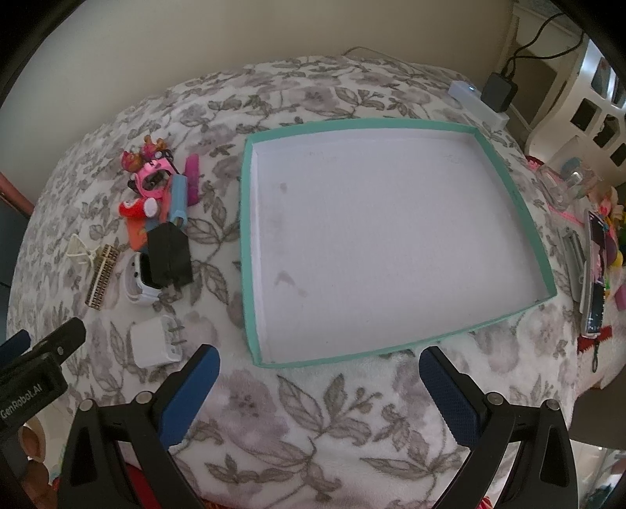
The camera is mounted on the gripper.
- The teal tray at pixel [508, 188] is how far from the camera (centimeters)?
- 20.0 cm or so.
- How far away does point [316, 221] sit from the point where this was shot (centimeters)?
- 21.4 cm.
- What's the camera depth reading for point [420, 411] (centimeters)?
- Approximately 15.9 cm.
